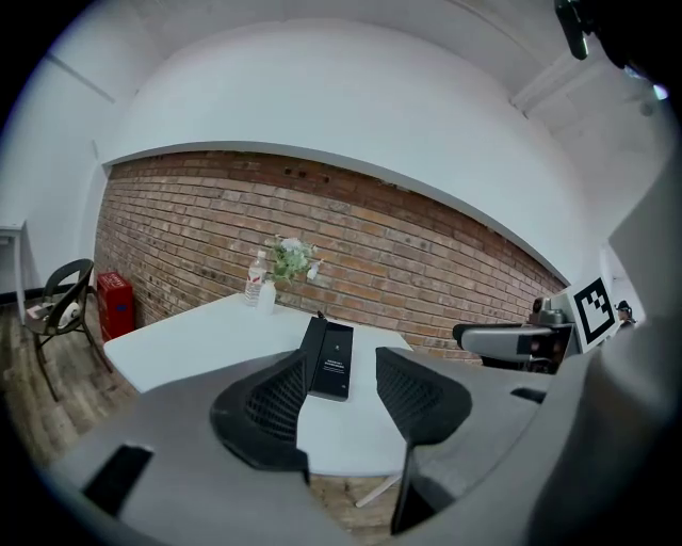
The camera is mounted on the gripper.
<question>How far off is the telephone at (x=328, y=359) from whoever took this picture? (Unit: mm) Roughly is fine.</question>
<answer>328 millimeters</answer>
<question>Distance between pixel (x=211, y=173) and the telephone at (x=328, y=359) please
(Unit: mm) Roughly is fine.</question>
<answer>1081 millimeters</answer>
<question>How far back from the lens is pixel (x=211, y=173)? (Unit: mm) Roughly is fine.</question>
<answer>673 millimeters</answer>
